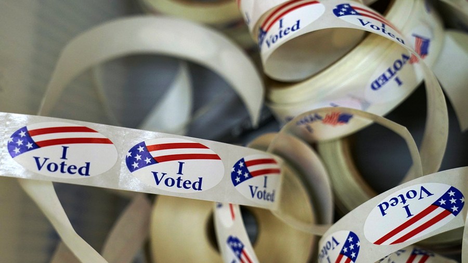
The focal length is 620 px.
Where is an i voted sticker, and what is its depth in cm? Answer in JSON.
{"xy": [62, 150], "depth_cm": 27.8}
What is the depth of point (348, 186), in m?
0.369
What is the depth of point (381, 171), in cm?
39.4
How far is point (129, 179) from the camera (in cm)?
28.2
